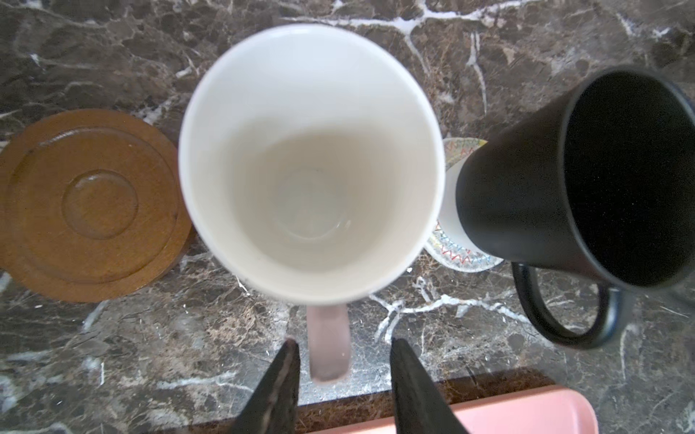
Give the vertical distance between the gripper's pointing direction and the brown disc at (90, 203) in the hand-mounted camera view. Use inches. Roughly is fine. up by 1 inch
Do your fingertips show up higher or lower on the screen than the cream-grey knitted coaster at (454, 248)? lower
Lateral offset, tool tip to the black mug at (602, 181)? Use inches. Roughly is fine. right by 6 inches
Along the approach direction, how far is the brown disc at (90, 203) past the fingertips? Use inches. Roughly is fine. 3 inches
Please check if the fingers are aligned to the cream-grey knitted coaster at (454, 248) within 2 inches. no
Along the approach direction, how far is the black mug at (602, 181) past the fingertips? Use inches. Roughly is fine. 3 inches
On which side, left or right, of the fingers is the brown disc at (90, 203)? left
